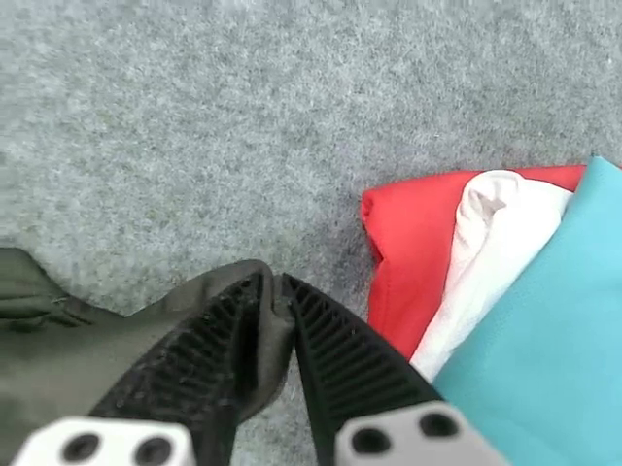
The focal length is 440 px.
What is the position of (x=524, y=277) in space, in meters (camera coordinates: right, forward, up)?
(0.073, 0.148, -0.017)

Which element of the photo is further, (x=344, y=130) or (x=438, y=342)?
(x=344, y=130)

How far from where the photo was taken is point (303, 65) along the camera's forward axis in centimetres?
17.2

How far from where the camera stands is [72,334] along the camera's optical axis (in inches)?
5.59

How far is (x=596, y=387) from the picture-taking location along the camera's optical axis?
0.142 meters

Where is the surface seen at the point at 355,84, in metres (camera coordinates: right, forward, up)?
(0.020, 0.176, 0.057)

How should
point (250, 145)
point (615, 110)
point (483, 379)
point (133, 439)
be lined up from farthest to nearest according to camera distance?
point (615, 110) → point (250, 145) → point (483, 379) → point (133, 439)

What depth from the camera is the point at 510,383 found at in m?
0.139

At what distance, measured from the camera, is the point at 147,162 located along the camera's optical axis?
0.531 ft

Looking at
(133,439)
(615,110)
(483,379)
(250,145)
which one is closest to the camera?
(133,439)

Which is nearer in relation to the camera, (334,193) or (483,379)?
(483,379)

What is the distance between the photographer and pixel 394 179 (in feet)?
0.596

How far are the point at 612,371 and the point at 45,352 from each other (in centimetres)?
18.2

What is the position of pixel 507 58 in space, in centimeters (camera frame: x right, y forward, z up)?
(8.7, 19.0, 7.2)

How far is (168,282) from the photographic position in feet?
0.541

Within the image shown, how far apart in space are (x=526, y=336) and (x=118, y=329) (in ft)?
0.430

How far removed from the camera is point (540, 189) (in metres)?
0.155

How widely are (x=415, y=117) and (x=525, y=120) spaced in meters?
0.052

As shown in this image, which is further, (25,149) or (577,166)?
(577,166)

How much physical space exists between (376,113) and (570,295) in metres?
0.096

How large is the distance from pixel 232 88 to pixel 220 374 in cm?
11.2

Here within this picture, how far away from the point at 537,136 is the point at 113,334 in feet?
0.616

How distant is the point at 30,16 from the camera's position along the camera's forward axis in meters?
0.152
